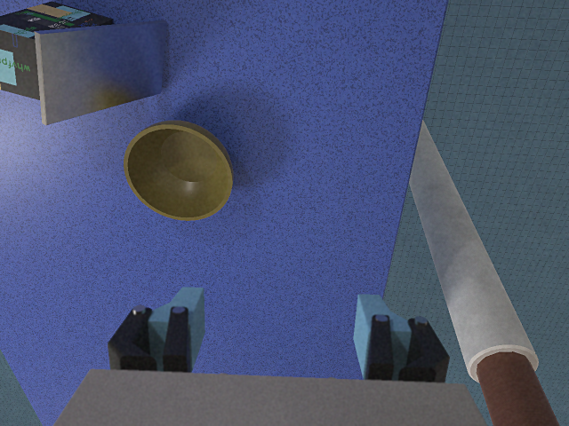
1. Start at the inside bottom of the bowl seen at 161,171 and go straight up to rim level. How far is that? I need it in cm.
3.9
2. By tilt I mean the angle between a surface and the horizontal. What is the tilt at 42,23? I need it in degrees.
90
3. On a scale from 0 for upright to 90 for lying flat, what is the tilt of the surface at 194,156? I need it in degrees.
90
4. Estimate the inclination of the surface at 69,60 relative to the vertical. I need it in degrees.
24
